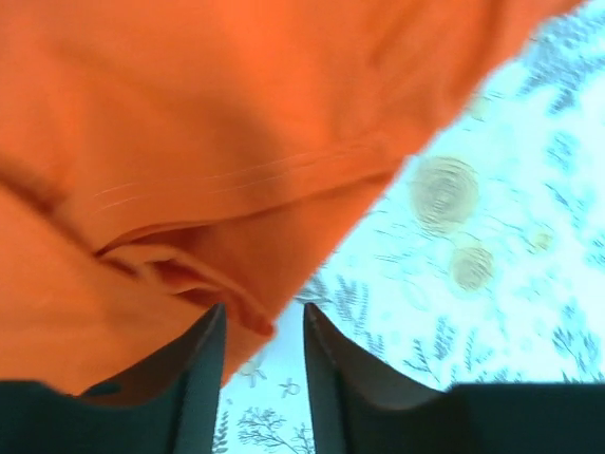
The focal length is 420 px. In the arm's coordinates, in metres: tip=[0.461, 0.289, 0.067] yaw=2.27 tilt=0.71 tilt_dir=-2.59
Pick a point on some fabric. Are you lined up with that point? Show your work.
Fabric: pixel (524, 324)
Going straight down, the gripper lands at: (254, 287)
Error right in the picture ≈ 0.144 m
Error up in the picture ≈ -0.027 m
Picture right, in the arm's axes = (cos(yaw), sin(yaw)) = (cos(2.27), sin(2.27)) = (-0.644, 0.765)
Picture up, in the arm's axes = (-sin(yaw), cos(yaw)) = (-0.765, -0.644)
Move = error right × picture right + error up × picture up = 0.144 × (-0.644, 0.765) + (-0.027) × (-0.765, -0.644) = (-0.072, 0.128) m
Goal = tip + move = (0.461, 0.289) + (-0.072, 0.128) = (0.389, 0.417) m
Distance to move = √((-0.072)² + 0.128²) = 0.147 m
Lined up (within 0.02 m)? 0.147 ≥ 0.02, so no
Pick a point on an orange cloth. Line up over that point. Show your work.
Orange cloth: pixel (146, 163)
Going straight down, the gripper lands at: (254, 287)
Error right in the picture ≈ -0.044 m
Error up in the picture ≈ 0.053 m
Picture right, in the arm's axes = (cos(yaw), sin(yaw)) = (cos(2.27), sin(2.27)) = (-0.644, 0.765)
Picture up, in the arm's axes = (-sin(yaw), cos(yaw)) = (-0.765, -0.644)
Move = error right × picture right + error up × picture up = -0.044 × (-0.644, 0.765) + 0.053 × (-0.765, -0.644) = (-0.012, -0.068) m
Goal = tip + move = (0.461, 0.289) + (-0.012, -0.068) = (0.449, 0.221) m
Distance to move = √((-0.012)² + (-0.068)²) = 0.069 m
Already lined up (within 0.02 m)? 0.069 ≥ 0.02, so no
